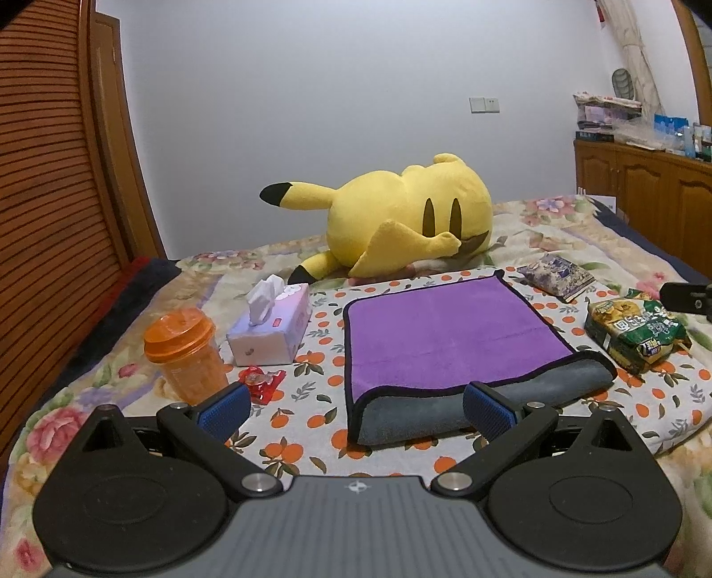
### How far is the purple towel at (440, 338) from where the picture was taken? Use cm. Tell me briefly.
About 45.7 centimetres.

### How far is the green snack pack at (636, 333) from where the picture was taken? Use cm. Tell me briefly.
About 31.3 centimetres.

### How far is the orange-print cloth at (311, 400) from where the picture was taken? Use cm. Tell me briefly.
About 38.9 centimetres.

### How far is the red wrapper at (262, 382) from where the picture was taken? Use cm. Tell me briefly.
About 41.2 centimetres.

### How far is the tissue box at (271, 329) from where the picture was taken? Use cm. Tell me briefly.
About 44.5 centimetres.

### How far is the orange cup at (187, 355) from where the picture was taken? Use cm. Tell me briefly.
About 29.4 centimetres.

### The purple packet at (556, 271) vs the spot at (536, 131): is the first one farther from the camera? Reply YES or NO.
NO.

